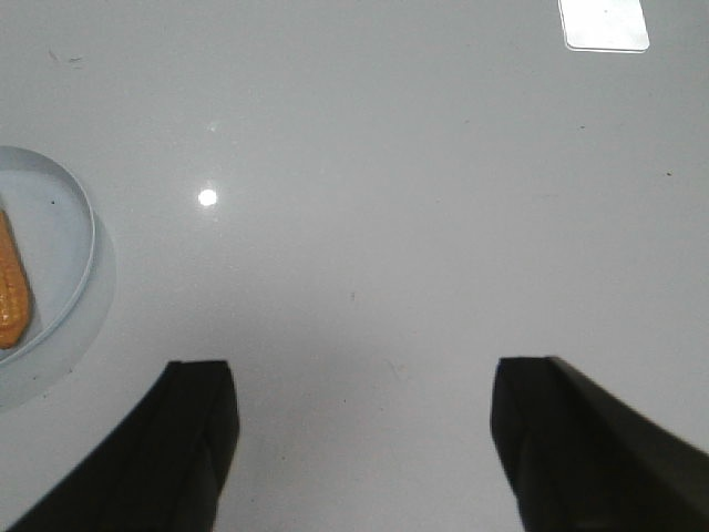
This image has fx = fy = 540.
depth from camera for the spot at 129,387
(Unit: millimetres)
Depth: 371 mm.
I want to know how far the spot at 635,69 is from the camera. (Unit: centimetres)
I'd estimate 49.4 cm.
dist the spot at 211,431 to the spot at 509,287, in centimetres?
About 34.1 cm, straight-line.
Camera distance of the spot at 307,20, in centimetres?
Around 51.1 cm.
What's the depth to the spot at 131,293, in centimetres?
Its depth is about 39.8 cm.
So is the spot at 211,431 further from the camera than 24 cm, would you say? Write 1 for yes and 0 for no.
0
